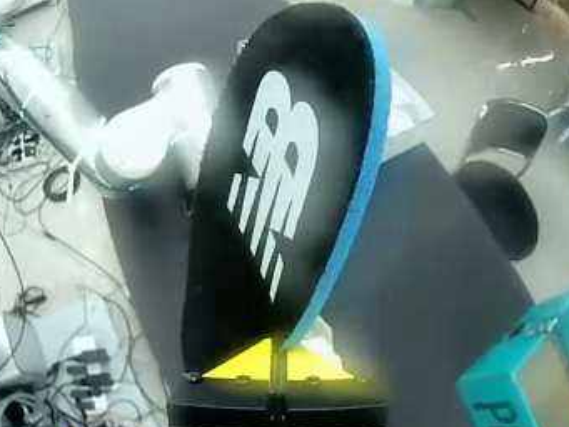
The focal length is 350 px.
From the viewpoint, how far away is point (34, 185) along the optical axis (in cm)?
140.8

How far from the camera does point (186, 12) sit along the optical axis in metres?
0.93

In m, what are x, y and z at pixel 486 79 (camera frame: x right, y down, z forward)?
(1.652, -1.097, 2.392)

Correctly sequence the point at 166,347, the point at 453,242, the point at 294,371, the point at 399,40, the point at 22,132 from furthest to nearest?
1. the point at 399,40
2. the point at 22,132
3. the point at 453,242
4. the point at 166,347
5. the point at 294,371

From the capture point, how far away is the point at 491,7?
3.26 meters

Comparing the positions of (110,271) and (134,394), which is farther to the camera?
(110,271)

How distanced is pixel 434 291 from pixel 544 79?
3465mm

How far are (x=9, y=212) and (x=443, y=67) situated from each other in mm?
2953

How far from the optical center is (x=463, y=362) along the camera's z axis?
549mm

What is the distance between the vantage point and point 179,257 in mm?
580

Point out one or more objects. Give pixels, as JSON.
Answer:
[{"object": "insole", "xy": [279, 174]}]

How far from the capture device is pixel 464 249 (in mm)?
663

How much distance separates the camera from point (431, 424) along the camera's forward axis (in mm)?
492

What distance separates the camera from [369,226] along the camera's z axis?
0.66m

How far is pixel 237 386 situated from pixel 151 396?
120.3 centimetres

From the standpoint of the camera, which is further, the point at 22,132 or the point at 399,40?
the point at 399,40

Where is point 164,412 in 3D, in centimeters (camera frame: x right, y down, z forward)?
(-40.3, 67.1, 100.1)

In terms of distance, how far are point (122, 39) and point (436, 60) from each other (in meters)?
2.34
